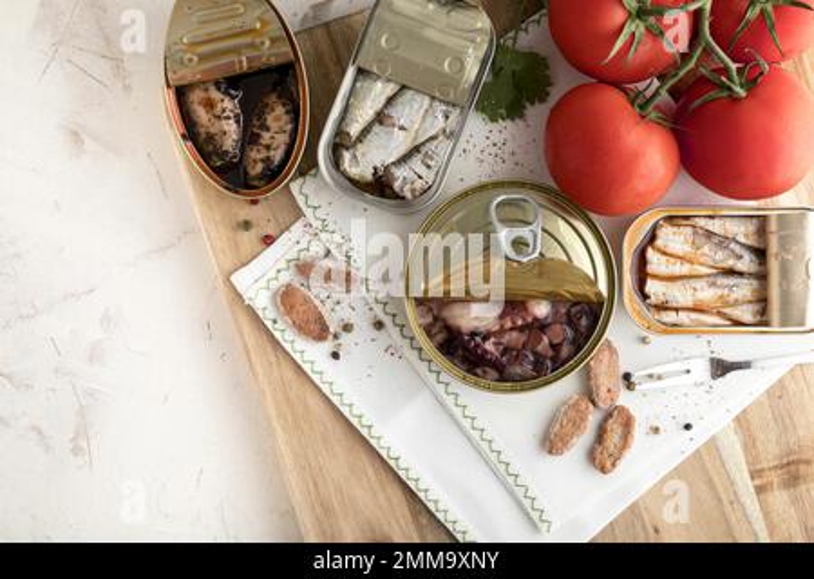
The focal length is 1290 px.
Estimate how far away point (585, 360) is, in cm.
62.3
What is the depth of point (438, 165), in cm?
62.3
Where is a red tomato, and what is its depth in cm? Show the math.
Position in the image: (608, 151)
Edge pixels: (554, 105), (661, 196)
Size in the image = sqrt((661 - 554)^2 + (196 - 105)^2) = 140 px
Physical size ≈ 6.4 cm
Distance from the camera = focal length * physical size / size in the image = 1290 * 6.4 / 140 = 59.0 cm
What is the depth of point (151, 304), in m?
0.697
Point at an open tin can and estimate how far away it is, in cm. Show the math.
Position in the image: (529, 290)
Edge pixels: (473, 386), (552, 189)
Size in the image = sqrt((552 - 473)^2 + (386 - 189)^2) = 212 px
Physical size ≈ 10.3 cm
Distance from the camera = focal length * physical size / size in the image = 1290 * 10.3 / 212 = 62.7 cm
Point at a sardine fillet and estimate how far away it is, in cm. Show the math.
Position in the image: (706, 292)
Edge pixels: (644, 292), (766, 290)
Size in the image = sqrt((766 - 644)^2 + (292 - 290)^2) = 122 px
Physical size ≈ 5.9 cm
Distance from the camera = focal length * physical size / size in the image = 1290 * 5.9 / 122 = 62.4 cm
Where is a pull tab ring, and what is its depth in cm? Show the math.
Position in the image: (518, 237)
Edge pixels: (505, 196), (529, 261)
Size in the image = sqrt((529 - 505)^2 + (261 - 196)^2) = 69 px
Physical size ≈ 3.3 cm
Distance from the camera = focal length * physical size / size in the image = 1290 * 3.3 / 69 = 61.7 cm
